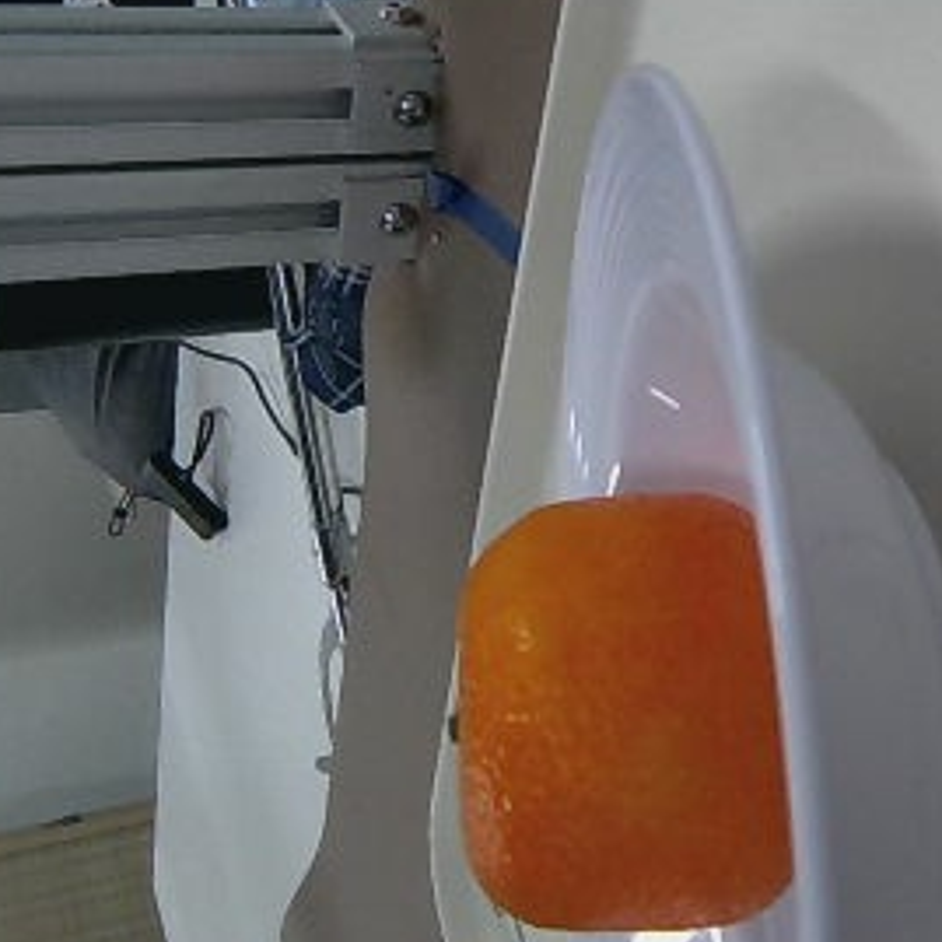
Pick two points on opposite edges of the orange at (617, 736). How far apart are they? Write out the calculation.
Physical size ≈ 5.6 cm
Opposite edges: (593, 497), (637, 929)
Apparent size = √((637 - 593)² + (929 - 497)²) = 434 px
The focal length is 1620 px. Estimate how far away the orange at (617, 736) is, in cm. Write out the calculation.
Distance = focal length · physical size / apparent size = 1620 · 5.6 / 434 = 20.9 cm
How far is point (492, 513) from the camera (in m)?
0.393
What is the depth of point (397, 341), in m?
0.475
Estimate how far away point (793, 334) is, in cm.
28.5
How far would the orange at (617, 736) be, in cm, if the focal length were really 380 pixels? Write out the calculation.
Distance = focal length · physical size / apparent size = 380 · 5.6 / 434 = 4.9 cm
